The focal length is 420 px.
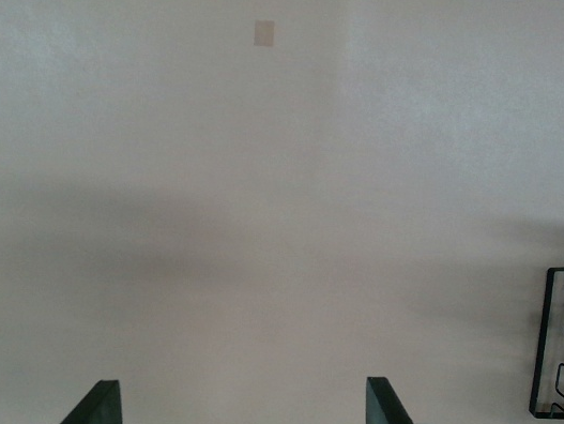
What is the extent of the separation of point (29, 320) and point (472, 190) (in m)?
0.650

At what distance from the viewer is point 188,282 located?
57.7 centimetres

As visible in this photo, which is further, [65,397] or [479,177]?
[65,397]

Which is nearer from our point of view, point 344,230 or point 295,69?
point 295,69

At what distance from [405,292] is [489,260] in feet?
0.397

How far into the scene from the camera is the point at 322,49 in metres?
0.523

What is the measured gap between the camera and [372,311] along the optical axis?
0.580 meters

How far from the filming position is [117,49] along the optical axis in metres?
0.526

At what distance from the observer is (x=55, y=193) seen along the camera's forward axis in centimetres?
55.8

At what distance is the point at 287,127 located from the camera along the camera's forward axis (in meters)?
0.539

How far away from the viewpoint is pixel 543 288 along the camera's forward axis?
571mm

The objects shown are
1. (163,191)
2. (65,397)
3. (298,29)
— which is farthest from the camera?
(65,397)

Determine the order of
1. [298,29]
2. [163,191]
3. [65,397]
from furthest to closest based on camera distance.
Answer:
[65,397]
[163,191]
[298,29]

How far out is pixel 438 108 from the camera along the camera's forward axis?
1.749 ft

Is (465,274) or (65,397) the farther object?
(65,397)

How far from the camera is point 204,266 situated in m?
0.572

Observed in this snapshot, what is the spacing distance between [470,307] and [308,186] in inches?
11.15

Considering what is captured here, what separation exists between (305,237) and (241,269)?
3.92 inches

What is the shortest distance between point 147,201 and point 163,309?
0.157 metres

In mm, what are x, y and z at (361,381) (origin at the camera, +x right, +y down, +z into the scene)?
(116, 248, 597)

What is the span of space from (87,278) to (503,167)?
1.921 feet

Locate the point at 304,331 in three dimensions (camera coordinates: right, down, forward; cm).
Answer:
(3.2, 17.0, 58.6)

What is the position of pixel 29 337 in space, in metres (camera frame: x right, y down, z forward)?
(-0.375, 0.187, 0.594)
